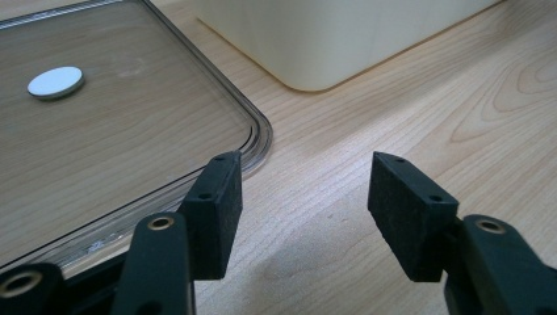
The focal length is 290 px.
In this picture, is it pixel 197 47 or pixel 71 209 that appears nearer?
pixel 71 209

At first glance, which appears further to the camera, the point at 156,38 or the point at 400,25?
the point at 156,38

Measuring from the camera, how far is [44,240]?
0.131m

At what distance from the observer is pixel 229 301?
11.2 centimetres

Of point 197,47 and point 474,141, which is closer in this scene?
point 474,141

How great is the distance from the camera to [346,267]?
12.0 centimetres

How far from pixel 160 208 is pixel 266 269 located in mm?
60

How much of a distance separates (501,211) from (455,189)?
21 millimetres

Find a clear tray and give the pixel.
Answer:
[256,134]

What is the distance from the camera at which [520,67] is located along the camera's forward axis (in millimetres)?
209

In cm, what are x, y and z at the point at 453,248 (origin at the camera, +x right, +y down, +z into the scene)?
(4.1, 2.1, 6.7)

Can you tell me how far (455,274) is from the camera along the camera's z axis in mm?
65

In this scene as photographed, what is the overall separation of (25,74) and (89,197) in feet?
0.502

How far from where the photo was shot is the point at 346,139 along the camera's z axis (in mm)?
167

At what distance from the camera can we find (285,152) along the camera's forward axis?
0.531 feet

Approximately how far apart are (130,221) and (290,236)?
76 mm

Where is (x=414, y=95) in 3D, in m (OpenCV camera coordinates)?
(0.092, -0.042, 0.192)

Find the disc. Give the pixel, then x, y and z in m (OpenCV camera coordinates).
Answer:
(55,82), at (-0.161, -0.055, 0.204)

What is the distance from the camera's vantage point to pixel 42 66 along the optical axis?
0.749ft
